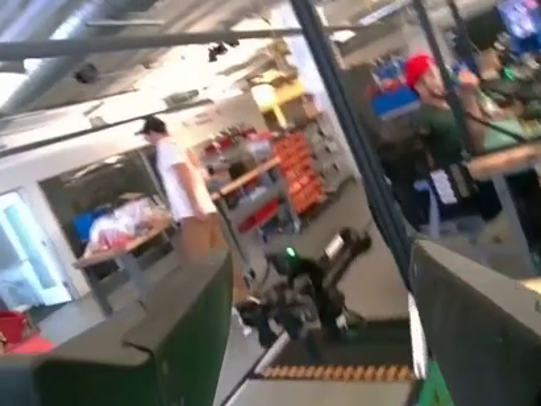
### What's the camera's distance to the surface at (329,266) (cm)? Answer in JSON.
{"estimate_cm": 104.6}

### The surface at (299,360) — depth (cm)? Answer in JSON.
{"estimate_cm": 292.4}

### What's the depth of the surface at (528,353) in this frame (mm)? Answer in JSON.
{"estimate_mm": 63}

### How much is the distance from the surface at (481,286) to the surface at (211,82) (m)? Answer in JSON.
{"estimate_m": 5.209}

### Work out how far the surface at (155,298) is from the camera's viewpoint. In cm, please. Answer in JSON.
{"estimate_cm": 7.3}

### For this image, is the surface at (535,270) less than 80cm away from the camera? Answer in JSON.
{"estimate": false}

